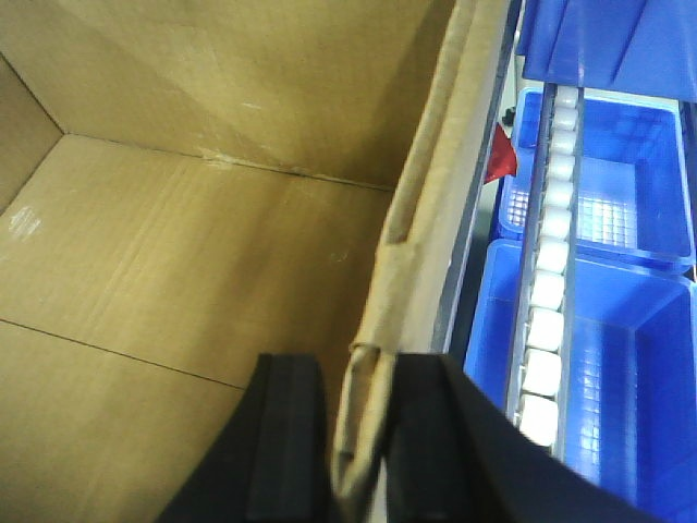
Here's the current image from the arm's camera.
distance from camera to pixel (454, 20)? Answer in a sentence.
Answer:
The distance between the lens and pixel (454, 20) is 15.1 cm.
Kindly provide the distance between pixel (109, 238) and pixel (454, 20). Answer in a sentence.
Answer:
The straight-line distance between pixel (109, 238) and pixel (454, 20) is 29.0 cm.
How far apart, point to point, are pixel (379, 162) and pixel (331, 84)? Answer in a sentence.
Answer:
The distance of pixel (379, 162) from pixel (331, 84) is about 6.5 cm.
Need the camera-distance difference: pixel (193, 258) minus pixel (377, 302). Answer in a sentence.
Answer:
Along the depth axis, pixel (193, 258) lies beyond pixel (377, 302) by 23.9 cm.
How far does pixel (193, 258) sit from pixel (377, 302)? Answer in a sentence.
Answer:
From pixel (377, 302) to pixel (193, 258) it is 26.1 cm.
I'd like the distance from the camera to pixel (379, 162). Answer in a sentence.
Answer:
Relative to the camera, pixel (379, 162) sits at a depth of 34.7 cm.
Camera distance of pixel (362, 217)? Answer in a sentence.
Answer:
Along the camera's viewing axis, pixel (362, 217) is 36.1 cm out.
